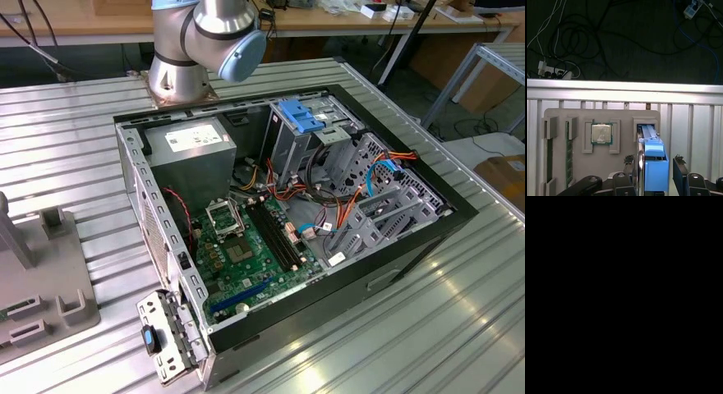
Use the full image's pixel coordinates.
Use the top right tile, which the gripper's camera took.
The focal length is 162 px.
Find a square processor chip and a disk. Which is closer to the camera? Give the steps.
Square processor chip: pixel (601, 133), depth ≈ 27.7 cm
Disk: pixel (652, 157), depth ≈ 14.3 cm
Compare the depths: 14.3 < 27.7
Closer: disk
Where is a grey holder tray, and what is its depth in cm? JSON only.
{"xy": [619, 163], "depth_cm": 29.0}
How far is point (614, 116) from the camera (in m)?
0.288
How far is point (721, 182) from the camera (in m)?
0.103
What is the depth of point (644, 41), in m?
1.116
